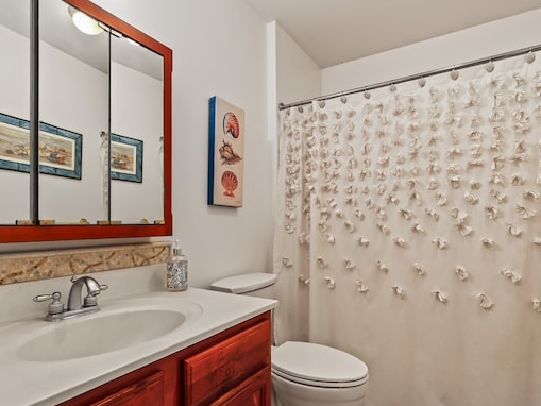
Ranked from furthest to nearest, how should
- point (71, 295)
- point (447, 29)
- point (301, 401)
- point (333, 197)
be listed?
point (447, 29) → point (333, 197) → point (301, 401) → point (71, 295)

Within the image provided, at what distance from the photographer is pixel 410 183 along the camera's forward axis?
1.80 metres

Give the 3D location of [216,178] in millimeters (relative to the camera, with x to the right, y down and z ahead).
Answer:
(-287, -131, 1708)

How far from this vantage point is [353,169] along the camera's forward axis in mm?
1963

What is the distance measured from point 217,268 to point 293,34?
179 centimetres

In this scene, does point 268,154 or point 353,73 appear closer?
point 268,154

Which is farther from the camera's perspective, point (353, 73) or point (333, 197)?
point (353, 73)

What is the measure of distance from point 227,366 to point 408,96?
5.40 ft

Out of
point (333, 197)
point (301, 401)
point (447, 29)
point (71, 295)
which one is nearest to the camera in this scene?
point (71, 295)

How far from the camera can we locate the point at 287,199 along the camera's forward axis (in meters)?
2.15

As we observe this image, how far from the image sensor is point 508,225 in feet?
5.18

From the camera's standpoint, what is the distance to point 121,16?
50.2 inches

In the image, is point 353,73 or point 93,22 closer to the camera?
point 93,22

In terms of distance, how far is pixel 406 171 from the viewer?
71.7 inches

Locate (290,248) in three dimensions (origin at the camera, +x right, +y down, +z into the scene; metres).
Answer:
(0.13, 0.29, 2.12)

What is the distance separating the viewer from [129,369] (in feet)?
2.15

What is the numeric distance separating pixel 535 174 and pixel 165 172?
166cm

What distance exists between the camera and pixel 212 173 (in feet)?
5.56

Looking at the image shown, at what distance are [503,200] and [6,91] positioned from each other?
199cm

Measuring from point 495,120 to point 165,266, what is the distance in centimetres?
169

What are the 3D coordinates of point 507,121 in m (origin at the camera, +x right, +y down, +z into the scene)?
(1.12, -0.39, 1.60)

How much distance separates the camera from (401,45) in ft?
8.59

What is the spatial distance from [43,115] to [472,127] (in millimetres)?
1842
